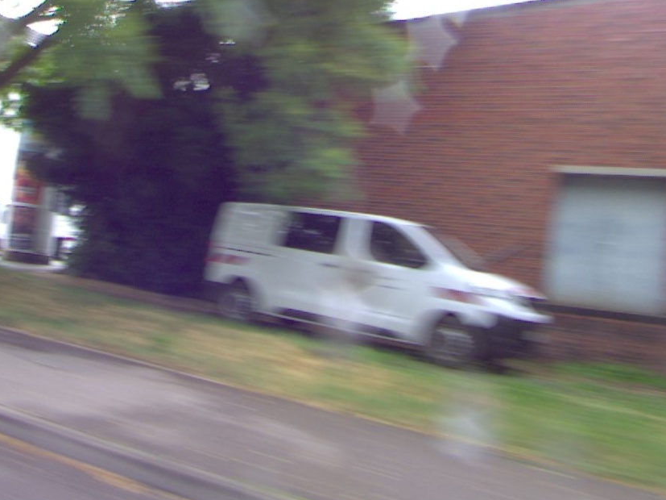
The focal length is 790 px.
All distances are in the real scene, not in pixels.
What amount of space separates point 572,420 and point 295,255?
4.95 metres

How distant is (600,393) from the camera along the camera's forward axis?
33.3ft

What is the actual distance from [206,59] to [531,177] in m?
6.27

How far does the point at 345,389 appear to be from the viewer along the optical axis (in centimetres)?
849

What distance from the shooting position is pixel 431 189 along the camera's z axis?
14.9 m

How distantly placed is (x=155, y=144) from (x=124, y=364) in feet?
25.7

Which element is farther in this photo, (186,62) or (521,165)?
(186,62)

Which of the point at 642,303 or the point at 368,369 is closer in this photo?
the point at 368,369

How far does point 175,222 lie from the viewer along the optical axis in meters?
16.1

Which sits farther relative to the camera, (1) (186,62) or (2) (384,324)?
(1) (186,62)

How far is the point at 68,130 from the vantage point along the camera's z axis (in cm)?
1590

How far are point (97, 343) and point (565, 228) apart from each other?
8.54 m

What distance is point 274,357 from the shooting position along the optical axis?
9.67 m

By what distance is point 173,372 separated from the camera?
860 centimetres

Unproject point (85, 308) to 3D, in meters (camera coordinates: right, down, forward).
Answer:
(-3.73, 0.85, 11.60)

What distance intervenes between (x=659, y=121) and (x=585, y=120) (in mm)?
1065

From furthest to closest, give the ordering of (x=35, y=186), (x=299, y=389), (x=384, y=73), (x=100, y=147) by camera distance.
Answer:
(x=35, y=186)
(x=100, y=147)
(x=384, y=73)
(x=299, y=389)

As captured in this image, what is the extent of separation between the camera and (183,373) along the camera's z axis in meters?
8.63

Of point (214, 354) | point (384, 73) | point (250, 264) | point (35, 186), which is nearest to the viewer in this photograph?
point (214, 354)

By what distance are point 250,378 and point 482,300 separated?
345 cm

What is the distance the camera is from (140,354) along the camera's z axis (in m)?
9.05

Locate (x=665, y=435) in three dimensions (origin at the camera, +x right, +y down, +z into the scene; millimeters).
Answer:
(3024, 1650, 8000)

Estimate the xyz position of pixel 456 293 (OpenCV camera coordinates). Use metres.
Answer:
(1.54, 0.55, 10.68)
